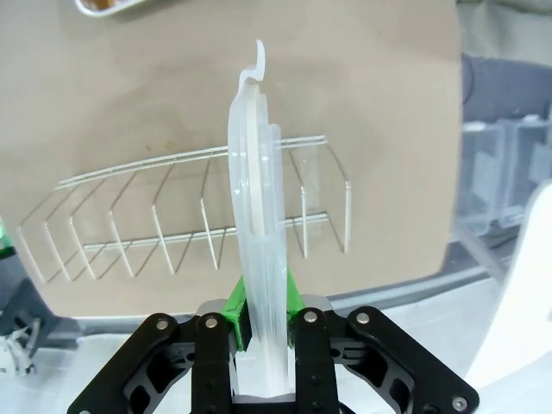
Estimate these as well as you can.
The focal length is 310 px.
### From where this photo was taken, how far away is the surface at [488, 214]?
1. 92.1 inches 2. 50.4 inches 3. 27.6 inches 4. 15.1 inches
2

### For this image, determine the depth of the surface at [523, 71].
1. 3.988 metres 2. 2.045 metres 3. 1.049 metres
3

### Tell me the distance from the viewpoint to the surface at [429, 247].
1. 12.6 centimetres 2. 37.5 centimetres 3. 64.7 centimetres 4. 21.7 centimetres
2

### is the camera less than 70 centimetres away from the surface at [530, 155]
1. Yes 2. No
2

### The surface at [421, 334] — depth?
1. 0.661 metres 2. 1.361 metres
2

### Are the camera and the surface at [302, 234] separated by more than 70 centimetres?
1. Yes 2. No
2

